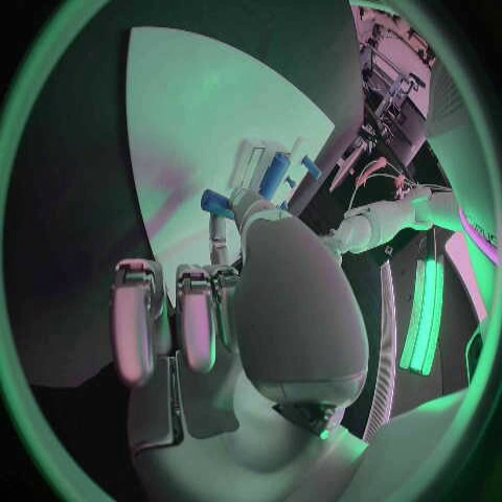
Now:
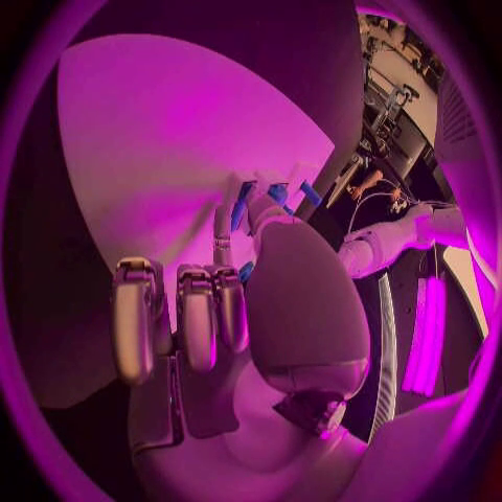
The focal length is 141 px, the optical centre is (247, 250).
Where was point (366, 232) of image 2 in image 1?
[366, 209]
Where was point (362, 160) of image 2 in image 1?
[365, 145]
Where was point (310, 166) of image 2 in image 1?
[311, 143]
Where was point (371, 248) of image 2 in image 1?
[370, 225]
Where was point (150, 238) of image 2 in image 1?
[175, 191]
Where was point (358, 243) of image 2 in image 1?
[357, 218]
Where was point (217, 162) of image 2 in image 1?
[233, 131]
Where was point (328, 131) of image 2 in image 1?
[328, 111]
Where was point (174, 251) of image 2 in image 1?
[193, 206]
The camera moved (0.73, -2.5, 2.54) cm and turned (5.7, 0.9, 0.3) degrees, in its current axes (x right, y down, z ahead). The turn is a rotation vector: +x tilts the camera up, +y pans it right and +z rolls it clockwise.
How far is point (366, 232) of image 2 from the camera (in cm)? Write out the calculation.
Same point in image 1: (366, 209)
Lens distortion: too large to triangulate
Estimated depth ≈ 33.5 cm
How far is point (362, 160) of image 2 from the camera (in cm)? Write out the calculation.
Same point in image 1: (365, 145)
Lens distortion: too large to triangulate
Estimated depth ≈ 110.9 cm
